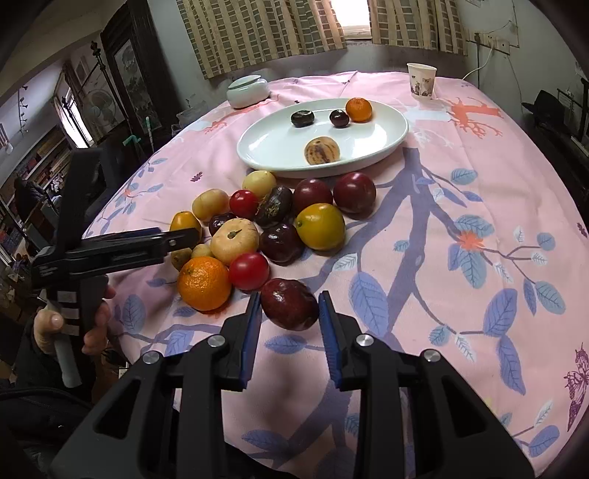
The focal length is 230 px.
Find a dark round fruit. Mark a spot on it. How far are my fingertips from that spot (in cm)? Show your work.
Where the fingertips would meet: pixel (293, 303), depth ~ 12.9 cm
Dark round fruit: pixel (281, 243), depth ~ 18.6 cm
Ahead = object depth - fingertip depth = 18.6 - 12.9 = 5.7 cm
Right of the fingertips ~ -1.0 cm
Down from the fingertips ~ -3.4 cm
Straight-line distance = sqrt(ahead**2 + right**2 + down**2) = sqrt(5.7**2 + (-1.0)**2 + (-3.4)**2) = 6.7 cm
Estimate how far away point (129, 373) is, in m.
0.050
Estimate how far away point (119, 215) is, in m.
0.361
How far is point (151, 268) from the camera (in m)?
0.233
